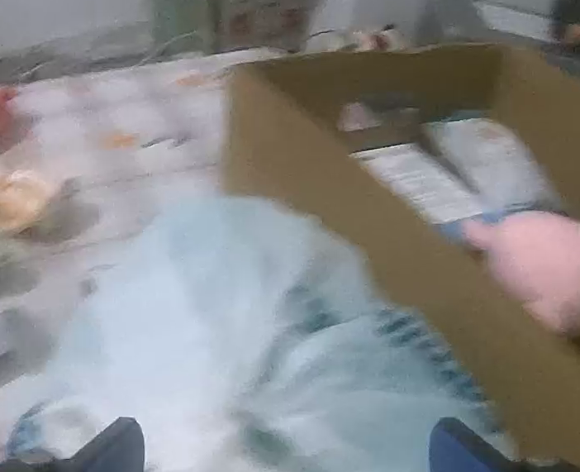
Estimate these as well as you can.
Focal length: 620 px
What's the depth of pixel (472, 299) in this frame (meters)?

0.257 m

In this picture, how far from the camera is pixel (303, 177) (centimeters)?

35.1 cm

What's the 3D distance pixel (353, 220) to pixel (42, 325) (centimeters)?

19.7 cm

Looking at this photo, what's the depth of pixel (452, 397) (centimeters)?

21.8 cm

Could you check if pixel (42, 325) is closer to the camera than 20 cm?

nope

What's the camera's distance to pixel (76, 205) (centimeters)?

45.5 cm

